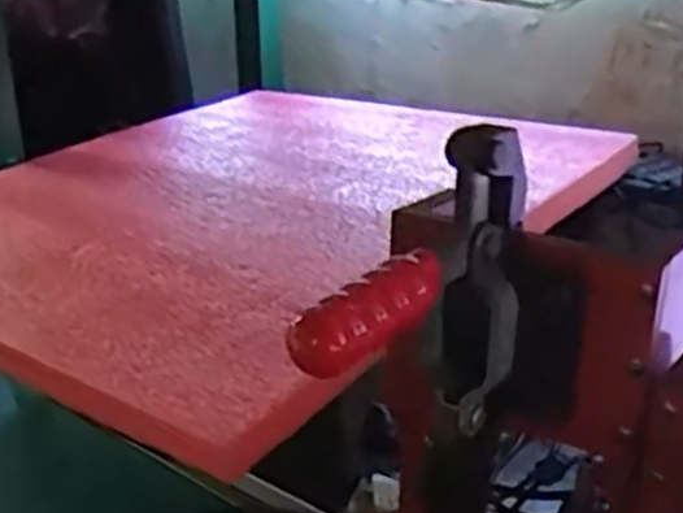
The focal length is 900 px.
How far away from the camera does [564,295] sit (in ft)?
1.019

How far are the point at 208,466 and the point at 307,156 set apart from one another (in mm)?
388

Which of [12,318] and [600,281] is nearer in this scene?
[600,281]

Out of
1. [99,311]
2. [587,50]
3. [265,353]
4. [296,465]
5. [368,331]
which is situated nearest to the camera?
[368,331]

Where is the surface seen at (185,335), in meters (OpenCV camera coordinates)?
(-0.089, 0.045, 0.508)

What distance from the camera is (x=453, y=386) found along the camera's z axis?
1.017 ft

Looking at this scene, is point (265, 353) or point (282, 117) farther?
point (282, 117)

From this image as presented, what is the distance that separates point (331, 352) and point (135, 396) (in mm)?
264

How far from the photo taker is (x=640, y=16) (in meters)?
0.835

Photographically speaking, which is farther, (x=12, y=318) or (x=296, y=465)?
(x=296, y=465)

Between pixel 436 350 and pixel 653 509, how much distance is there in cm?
9.8

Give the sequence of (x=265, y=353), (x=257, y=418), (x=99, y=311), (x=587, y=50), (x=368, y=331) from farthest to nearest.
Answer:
(x=587, y=50), (x=99, y=311), (x=265, y=353), (x=257, y=418), (x=368, y=331)

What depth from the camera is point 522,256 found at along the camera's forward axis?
1.000 ft

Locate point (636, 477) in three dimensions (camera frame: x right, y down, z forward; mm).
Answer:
(108, 81, 324)

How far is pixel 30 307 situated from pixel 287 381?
0.192 m

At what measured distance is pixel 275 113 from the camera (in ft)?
2.908

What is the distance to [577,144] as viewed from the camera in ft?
2.446

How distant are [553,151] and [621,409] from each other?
449mm

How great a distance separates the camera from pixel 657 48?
2.781 ft

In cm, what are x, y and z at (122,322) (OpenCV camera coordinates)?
(-12.8, 3.9, 52.4)

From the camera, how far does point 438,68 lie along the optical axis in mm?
1013

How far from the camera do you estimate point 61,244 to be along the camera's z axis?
2.035ft

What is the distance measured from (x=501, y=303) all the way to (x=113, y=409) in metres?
0.248
